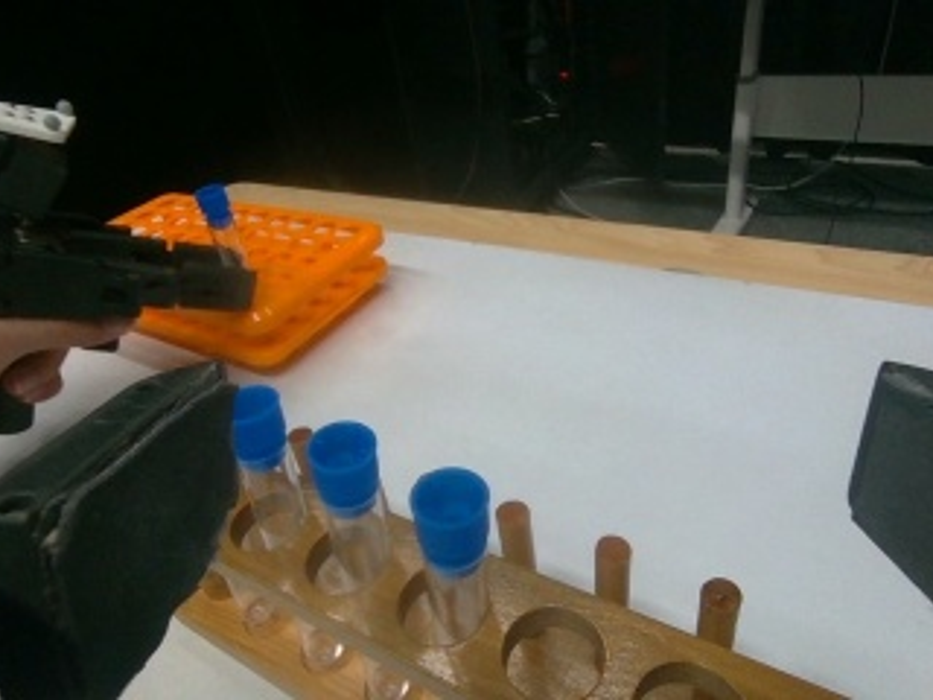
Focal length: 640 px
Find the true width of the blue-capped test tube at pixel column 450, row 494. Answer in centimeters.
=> Around 1.3 centimeters.
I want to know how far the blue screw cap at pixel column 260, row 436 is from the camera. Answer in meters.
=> Around 0.161 meters.
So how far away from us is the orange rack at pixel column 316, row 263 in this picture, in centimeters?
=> Around 39.8 centimeters.
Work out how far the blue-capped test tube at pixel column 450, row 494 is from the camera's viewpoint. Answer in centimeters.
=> Around 13.2 centimeters.
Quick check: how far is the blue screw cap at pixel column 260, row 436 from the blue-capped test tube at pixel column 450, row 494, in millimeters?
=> Around 57 millimeters.
